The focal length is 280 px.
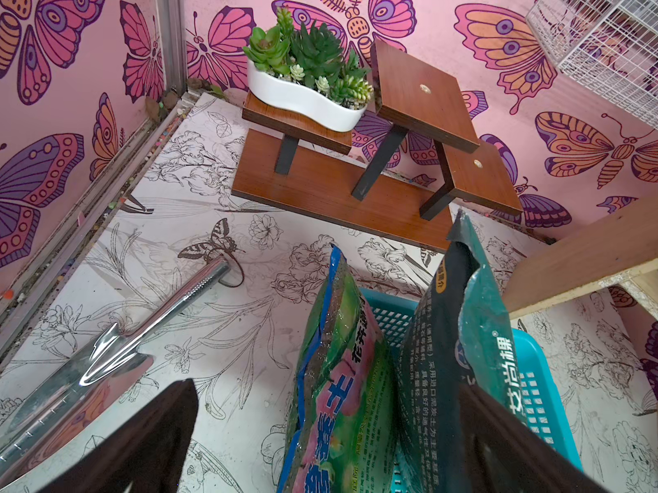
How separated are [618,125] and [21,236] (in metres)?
0.976

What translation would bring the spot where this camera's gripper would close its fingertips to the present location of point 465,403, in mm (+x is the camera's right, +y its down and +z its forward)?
(45, -1, -5)

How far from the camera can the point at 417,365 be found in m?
0.220

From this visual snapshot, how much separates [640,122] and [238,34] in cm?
76.8

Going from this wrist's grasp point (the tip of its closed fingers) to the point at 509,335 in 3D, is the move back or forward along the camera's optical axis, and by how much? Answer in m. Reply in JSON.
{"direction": "forward", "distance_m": 0.074}

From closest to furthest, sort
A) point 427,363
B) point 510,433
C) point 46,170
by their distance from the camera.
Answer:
point 510,433
point 427,363
point 46,170

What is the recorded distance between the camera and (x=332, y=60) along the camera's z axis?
319 millimetres

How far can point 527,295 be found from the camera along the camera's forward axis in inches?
20.29

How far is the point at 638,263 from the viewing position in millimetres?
362

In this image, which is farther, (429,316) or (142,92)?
(142,92)

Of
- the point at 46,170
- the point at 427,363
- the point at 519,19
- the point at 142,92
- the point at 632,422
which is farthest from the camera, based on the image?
the point at 632,422

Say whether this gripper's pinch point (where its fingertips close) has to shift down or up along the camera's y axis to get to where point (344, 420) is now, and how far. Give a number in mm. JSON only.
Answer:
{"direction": "down", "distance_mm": 82}

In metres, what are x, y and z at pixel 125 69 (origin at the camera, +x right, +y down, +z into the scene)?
(-0.307, -0.251, 0.412)

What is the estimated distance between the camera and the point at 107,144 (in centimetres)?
42.6

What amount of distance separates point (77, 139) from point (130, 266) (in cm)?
17.8

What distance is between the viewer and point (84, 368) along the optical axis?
0.285 m

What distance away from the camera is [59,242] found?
372 mm

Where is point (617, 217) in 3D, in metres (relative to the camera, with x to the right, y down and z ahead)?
(0.494, -0.046, 0.476)

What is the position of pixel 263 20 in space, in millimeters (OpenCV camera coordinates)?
(-112, -362, 466)

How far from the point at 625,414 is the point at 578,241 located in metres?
0.345

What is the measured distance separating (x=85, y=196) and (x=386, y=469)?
1.675 feet

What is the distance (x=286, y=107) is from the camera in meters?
0.343

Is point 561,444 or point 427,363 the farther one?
point 561,444

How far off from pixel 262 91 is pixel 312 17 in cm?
22.8

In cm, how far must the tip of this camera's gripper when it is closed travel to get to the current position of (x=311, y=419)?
11.0

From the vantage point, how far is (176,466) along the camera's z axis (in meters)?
0.083

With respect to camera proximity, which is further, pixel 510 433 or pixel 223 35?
pixel 223 35
